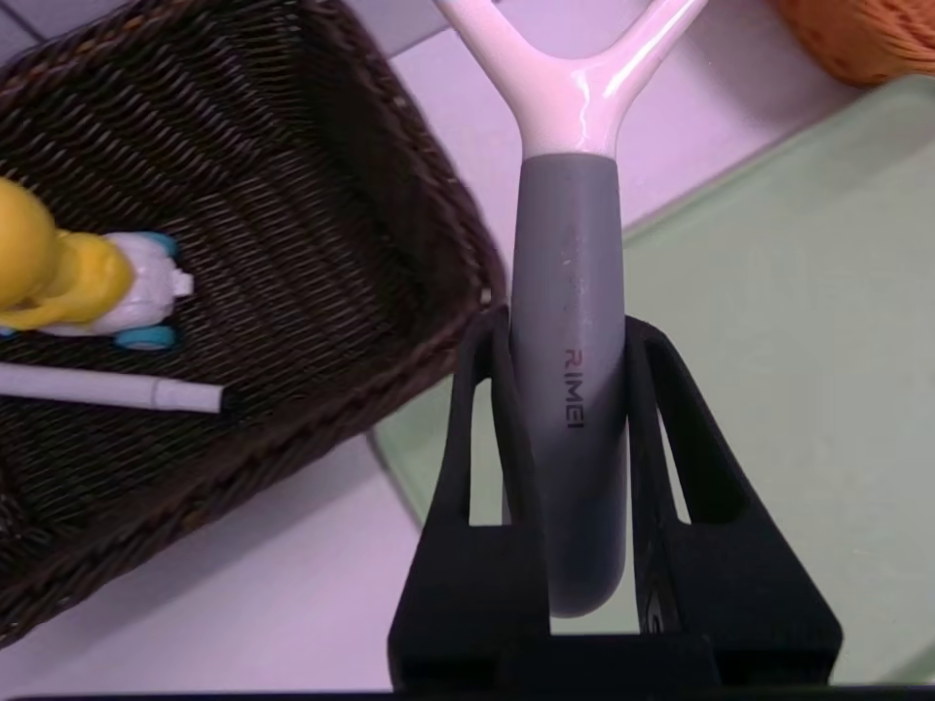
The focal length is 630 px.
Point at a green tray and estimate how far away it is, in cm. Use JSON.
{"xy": [873, 341], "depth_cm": 34.0}
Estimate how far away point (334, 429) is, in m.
0.240
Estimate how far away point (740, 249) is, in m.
0.351
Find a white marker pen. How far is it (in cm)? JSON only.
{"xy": [75, 386], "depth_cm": 30.1}
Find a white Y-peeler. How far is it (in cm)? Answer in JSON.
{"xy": [570, 243], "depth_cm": 9.7}
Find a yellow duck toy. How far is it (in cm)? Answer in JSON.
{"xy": [15, 259], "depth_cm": 23.2}
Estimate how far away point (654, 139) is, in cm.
37.1
